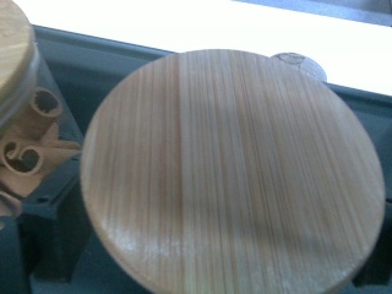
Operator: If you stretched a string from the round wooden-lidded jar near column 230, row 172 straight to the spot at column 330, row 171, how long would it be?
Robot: about 2.0 cm
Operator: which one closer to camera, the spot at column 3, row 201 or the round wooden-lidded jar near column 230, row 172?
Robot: the round wooden-lidded jar near column 230, row 172
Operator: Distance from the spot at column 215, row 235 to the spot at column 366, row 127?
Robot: about 16.9 cm
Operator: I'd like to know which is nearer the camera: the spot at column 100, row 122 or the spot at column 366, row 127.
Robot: the spot at column 100, row 122
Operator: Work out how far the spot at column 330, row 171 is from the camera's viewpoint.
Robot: about 5.6 cm
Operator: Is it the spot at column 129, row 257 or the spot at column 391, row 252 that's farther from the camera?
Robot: the spot at column 391, row 252
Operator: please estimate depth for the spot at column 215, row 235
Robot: about 4.8 cm
